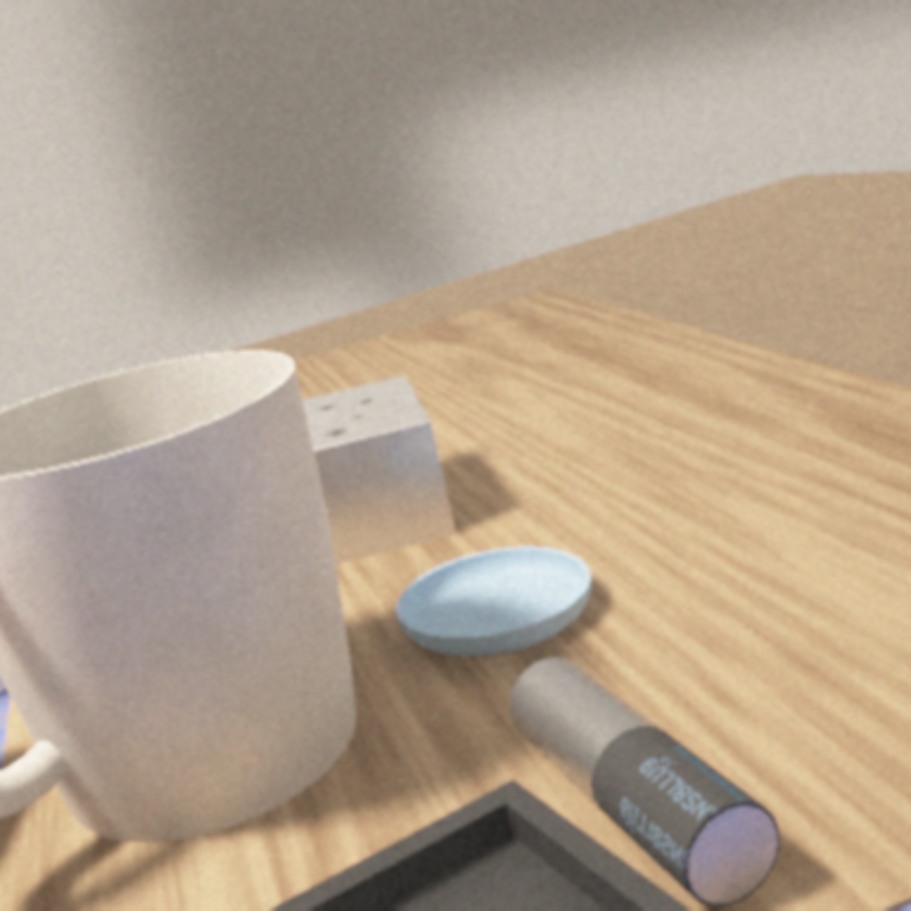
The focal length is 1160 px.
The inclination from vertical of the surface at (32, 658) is 4 deg.
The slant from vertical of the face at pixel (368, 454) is 0 deg.
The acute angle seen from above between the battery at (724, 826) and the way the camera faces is 20 deg.
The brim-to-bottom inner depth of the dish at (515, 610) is 7 mm.
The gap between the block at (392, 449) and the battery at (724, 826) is 139 mm.
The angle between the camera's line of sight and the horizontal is 18 deg.
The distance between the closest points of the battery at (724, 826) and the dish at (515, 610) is 39 mm.
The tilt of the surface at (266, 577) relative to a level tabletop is 87 deg.
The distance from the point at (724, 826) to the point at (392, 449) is 212 mm.
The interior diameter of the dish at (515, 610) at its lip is 54 mm.
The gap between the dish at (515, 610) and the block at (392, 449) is 42 mm.
